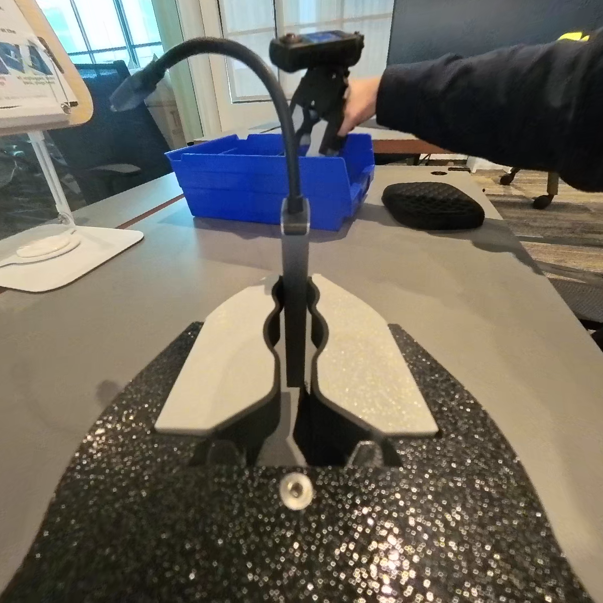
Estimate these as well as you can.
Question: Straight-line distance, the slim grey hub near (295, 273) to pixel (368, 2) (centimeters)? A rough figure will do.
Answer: 435 centimeters

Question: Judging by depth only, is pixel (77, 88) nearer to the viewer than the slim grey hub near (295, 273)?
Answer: nope

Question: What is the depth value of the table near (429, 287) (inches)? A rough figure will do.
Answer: 12 inches

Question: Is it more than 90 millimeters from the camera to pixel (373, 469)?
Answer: nope

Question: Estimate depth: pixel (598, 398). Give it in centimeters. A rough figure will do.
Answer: 19 centimeters

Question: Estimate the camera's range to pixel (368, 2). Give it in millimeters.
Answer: 2964 millimeters

